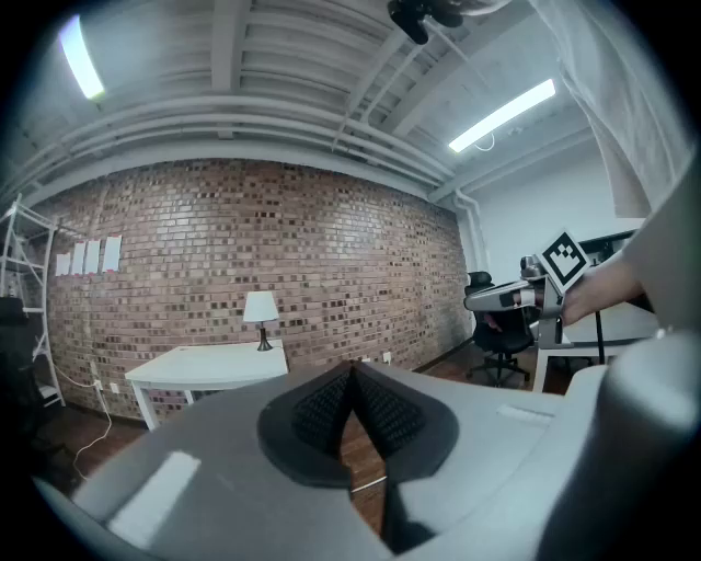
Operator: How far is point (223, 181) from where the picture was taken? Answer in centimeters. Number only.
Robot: 110
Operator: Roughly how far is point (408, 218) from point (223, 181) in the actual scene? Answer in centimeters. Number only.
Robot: 207
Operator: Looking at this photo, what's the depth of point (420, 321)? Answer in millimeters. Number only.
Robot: 1867
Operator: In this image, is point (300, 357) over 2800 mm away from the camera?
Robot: Nope
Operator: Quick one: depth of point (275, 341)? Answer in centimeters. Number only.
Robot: 110
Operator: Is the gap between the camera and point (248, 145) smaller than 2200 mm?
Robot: Yep
